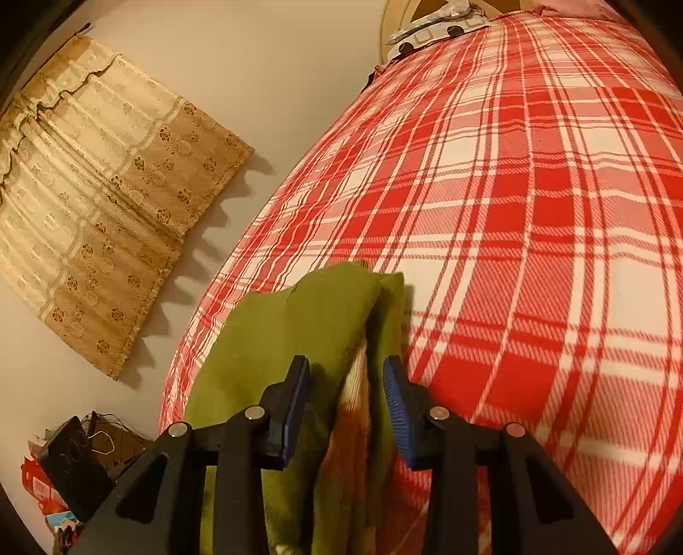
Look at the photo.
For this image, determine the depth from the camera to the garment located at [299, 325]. Roughly 16.1 cm.
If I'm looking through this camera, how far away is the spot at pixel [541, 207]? Roughly 13.7 cm.
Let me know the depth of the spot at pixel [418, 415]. Roughly 7.9 cm.
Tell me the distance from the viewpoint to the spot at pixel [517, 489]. Roughly 4.2 cm.
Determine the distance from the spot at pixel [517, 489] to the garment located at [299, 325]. Roughly 14.3 cm.
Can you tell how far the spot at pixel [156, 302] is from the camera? Roughly 111.9 cm.
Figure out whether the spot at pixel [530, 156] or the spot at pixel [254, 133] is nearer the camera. The spot at pixel [530, 156].
